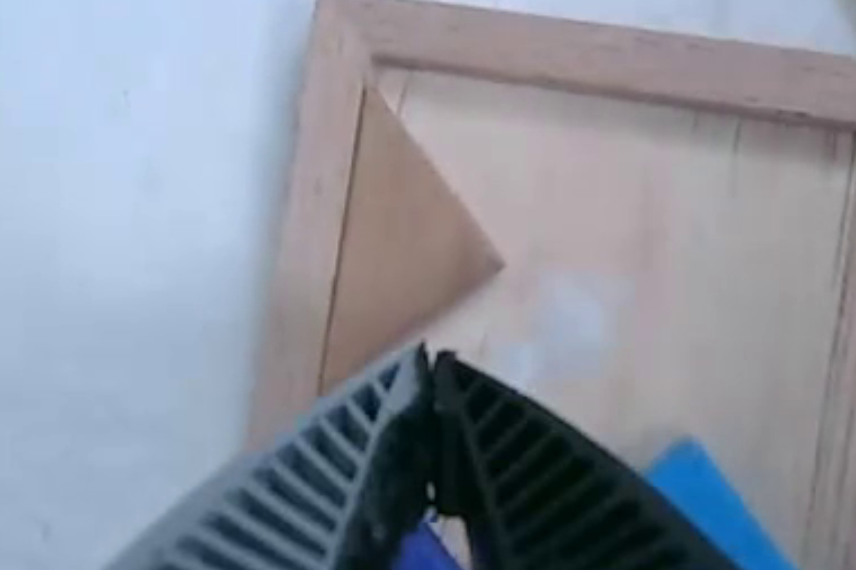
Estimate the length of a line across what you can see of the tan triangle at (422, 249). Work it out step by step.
Physical size ~ 2.7 cm
Opposite edges: (343, 238), (501, 261)
Apparent size = sqrt((501 - 343)**2 + (261 - 238)**2) = 160 px
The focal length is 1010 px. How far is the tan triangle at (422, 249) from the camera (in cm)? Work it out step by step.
Depth = focal length * physical size / apparent size = 1010 * 2.7 / 160 = 17.0 cm
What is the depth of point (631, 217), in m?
0.17
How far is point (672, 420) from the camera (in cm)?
16.3
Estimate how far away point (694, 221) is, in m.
0.17
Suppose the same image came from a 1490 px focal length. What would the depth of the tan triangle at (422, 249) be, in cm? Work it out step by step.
Depth = focal length * physical size / apparent size = 1490 * 2.7 / 160 = 25.1 cm
